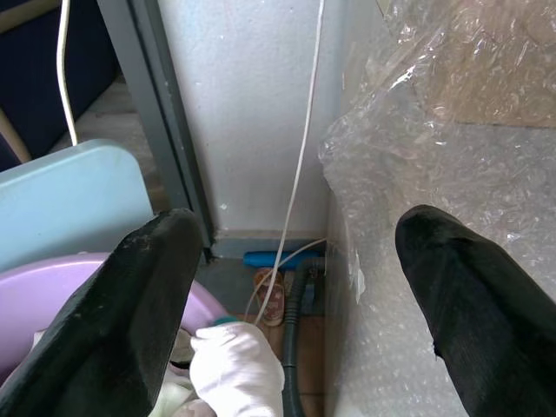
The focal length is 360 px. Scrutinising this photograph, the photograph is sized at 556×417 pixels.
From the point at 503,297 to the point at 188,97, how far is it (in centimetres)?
76.7

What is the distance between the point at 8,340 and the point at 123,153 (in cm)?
22.1

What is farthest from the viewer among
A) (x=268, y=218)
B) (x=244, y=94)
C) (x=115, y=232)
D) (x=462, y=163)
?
(x=268, y=218)

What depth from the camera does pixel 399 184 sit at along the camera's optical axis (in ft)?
0.546

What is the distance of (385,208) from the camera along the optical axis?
7.29 inches

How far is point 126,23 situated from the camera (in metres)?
0.593

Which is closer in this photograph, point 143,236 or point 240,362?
point 143,236

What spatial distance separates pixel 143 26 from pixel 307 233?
60.2 centimetres

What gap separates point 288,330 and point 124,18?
73.1cm

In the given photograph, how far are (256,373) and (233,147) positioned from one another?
639mm

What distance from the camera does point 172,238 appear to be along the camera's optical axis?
0.081 metres

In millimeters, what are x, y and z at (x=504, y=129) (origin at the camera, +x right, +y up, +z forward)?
(81, 29, 126)

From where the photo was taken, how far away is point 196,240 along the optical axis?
10.2cm

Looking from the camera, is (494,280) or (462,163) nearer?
(494,280)

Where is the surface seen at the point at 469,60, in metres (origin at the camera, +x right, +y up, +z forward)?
(0.065, 0.051, 0.120)

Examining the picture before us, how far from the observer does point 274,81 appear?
0.714 metres

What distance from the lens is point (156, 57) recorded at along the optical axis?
0.646 metres

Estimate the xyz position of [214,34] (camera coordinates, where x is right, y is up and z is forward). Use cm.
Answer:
(-12.5, 32.7, 65.7)

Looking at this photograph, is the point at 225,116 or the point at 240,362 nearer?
the point at 240,362

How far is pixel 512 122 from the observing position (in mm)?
124

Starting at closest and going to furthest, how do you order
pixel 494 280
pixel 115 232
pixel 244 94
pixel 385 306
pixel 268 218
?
pixel 494 280
pixel 385 306
pixel 115 232
pixel 244 94
pixel 268 218

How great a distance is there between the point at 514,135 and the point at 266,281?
86.0 cm

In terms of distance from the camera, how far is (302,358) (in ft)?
2.738
